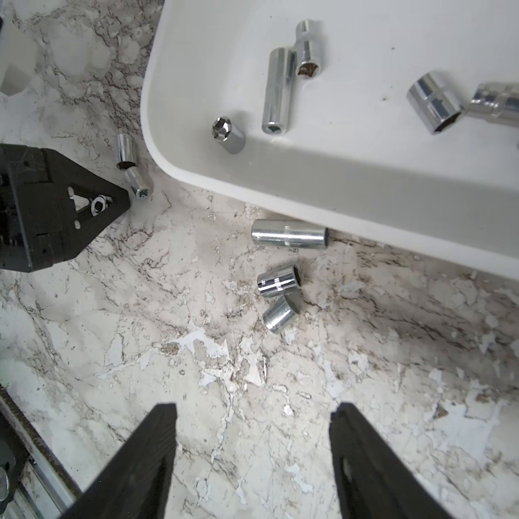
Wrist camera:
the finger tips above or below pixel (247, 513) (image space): above
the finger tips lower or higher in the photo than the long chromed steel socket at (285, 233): lower
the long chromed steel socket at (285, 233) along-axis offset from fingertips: 0.107m
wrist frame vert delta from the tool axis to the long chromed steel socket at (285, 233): 0.019m up
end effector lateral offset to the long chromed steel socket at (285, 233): 0.024m to the right
